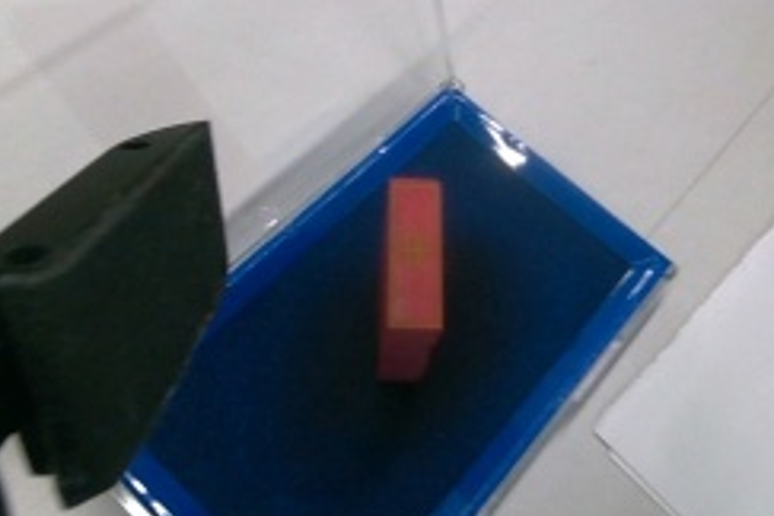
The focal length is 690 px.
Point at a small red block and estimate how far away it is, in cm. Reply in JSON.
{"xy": [412, 275], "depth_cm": 13.2}
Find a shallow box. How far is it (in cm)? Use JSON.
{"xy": [310, 431], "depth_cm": 15.8}
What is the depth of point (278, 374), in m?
0.163
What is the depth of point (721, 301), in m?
0.205
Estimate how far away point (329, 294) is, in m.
0.173
